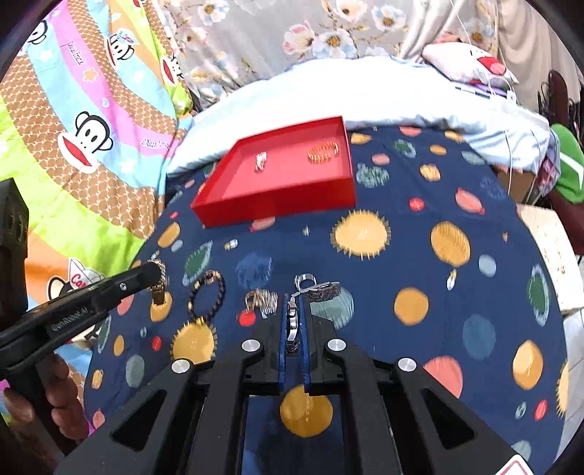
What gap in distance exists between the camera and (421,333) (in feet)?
0.545

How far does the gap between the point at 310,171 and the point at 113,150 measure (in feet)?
1.992

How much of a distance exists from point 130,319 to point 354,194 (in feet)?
1.236

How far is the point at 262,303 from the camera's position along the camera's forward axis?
0.773ft

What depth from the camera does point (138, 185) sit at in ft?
1.655

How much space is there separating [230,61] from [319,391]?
1.348m

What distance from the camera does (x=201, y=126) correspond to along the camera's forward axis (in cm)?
72.5

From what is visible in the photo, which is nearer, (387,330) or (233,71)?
(387,330)

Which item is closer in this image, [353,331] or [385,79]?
[353,331]

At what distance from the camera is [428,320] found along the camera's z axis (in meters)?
0.171

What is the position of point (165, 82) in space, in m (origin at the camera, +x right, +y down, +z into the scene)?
(-0.602, -0.768, 0.725)

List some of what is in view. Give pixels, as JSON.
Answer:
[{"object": "silver watch", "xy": [292, 322]}, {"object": "silver ring", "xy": [305, 281]}, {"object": "dark bead bracelet", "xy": [206, 294]}]

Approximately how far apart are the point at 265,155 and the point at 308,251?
0.281 meters

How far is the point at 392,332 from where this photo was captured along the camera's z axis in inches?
6.94

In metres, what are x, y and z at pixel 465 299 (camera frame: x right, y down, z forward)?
(0.166, 0.051, 0.167)

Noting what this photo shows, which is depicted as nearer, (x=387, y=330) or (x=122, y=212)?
(x=387, y=330)

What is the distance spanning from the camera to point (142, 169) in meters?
0.525

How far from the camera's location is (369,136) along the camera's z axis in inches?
15.57
